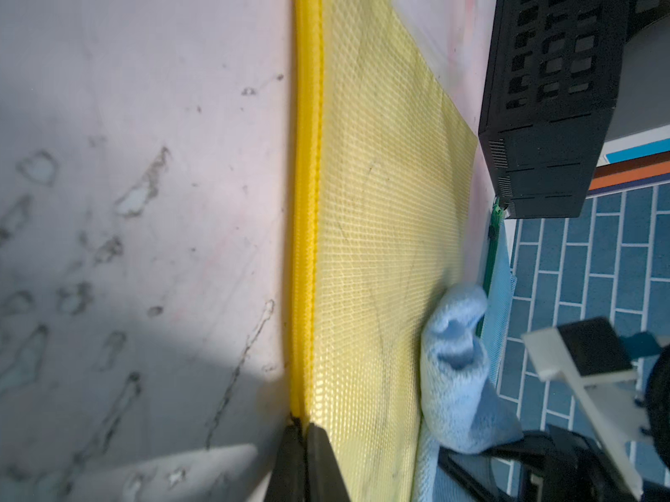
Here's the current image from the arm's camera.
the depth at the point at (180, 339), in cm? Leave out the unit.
6
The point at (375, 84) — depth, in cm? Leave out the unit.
11
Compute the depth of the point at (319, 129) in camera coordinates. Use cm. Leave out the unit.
9
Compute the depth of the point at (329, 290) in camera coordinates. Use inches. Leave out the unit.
4
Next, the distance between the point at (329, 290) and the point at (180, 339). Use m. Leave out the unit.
0.05
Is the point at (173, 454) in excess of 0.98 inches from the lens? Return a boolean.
true
